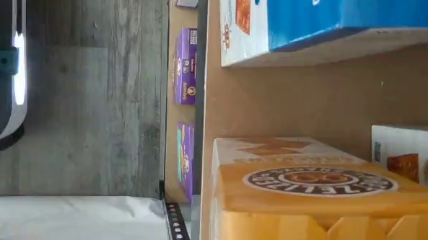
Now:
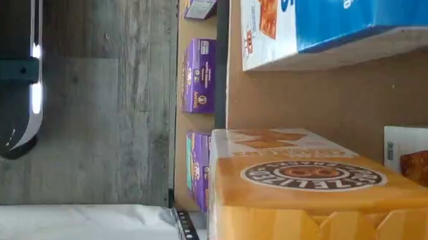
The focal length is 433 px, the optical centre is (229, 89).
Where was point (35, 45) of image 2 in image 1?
[18, 34]
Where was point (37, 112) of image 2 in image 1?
[20, 103]
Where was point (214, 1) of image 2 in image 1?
out of view
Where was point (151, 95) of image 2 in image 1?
[141, 85]
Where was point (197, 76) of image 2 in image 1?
[186, 66]
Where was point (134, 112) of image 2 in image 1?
[124, 102]
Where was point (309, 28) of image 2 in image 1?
[280, 24]
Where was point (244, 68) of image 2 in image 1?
[222, 64]
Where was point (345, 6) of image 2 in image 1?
[314, 2]
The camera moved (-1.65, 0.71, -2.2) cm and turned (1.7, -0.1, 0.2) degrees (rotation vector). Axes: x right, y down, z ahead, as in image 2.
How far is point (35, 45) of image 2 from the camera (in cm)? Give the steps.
Same point in image 1: (18, 34)
Lens distortion: small
Corrected for the turn = (18, 34) rotated by (-1.7, 0.1, -0.2) degrees = (19, 48)
Parallax in x = 19 - 35 = -16 px
Pixels from centre = 19 - 229 = -210 px
Depth = (focal length × move right - pixels from centre × move ahead) / parallax = (433 × (-1.65) - (-210) × (-2.2)) / (-16) = (-714.45 - 462) / (-16) = -1176.45 / (-16) = 73.5 cm
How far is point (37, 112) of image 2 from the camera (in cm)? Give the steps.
Same point in image 1: (20, 103)
Lens distortion: small
Corrected for the turn = (20, 103) rotated by (-1.7, 0.1, -0.2) degrees = (21, 117)
Parallax in x = 21 - 37 = -16 px
Pixels from centre = 21 - 229 = -208 px
Depth = (focal length × move right - pixels from centre × move ahead) / parallax = (433 × (-1.65) - (-208) × (-2.2)) / (-16) = (-714.45 - 457.6) / (-16) = -1172.05 / (-16) = 73.3 cm
